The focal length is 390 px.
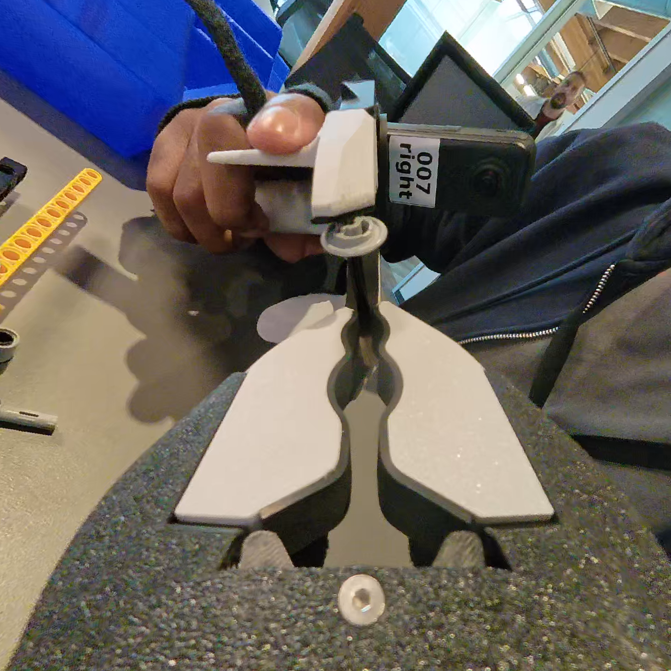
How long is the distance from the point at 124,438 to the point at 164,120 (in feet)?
0.536

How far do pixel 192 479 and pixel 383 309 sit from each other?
0.073 meters

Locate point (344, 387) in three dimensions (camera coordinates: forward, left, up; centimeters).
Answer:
(10.3, -0.3, -1.4)

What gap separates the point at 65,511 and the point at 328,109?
172 mm

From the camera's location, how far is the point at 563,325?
0.297 metres

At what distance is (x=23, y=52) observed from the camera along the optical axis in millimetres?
236

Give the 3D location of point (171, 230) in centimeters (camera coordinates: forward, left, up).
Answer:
(21.4, 8.5, 5.6)

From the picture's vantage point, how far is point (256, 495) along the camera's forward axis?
0.068m

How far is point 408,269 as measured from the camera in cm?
286.5

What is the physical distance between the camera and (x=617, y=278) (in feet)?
0.919

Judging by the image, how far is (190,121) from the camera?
0.197 metres

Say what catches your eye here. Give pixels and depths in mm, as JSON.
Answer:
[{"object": "thin black axle", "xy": [360, 281], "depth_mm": 121}, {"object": "yellow beam", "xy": [45, 221], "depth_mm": 166}, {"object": "grey disc", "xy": [353, 236], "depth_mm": 111}, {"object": "grey table", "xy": [80, 375], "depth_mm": 159}]

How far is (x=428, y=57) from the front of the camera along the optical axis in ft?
2.381

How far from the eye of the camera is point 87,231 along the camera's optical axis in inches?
8.15

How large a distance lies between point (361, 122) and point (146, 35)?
0.169 meters
